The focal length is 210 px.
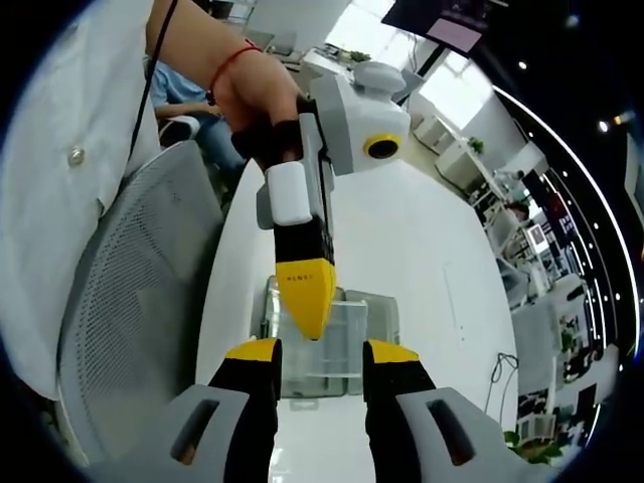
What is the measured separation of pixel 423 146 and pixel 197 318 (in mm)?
4862

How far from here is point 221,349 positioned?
0.780ft

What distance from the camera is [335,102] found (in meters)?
0.106

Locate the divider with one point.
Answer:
(348, 327)

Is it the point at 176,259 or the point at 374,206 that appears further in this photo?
the point at 374,206

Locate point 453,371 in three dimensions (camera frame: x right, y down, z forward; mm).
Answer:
(319, 307, 381)

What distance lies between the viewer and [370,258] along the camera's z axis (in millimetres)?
438

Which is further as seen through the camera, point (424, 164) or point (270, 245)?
point (424, 164)

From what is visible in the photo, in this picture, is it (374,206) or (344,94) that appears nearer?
(344,94)

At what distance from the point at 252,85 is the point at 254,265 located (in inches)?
10.33

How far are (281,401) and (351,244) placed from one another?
0.321 meters

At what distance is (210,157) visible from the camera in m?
0.826

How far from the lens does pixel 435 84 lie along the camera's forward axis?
3217 millimetres

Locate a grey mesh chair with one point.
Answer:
[131,301]

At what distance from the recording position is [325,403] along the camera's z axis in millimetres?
255

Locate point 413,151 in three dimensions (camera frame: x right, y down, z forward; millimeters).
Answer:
(1606, -1688, 3279)

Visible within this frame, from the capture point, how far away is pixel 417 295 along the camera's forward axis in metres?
0.448

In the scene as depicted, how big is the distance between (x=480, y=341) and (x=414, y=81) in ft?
3.173

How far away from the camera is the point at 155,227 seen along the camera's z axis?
188mm
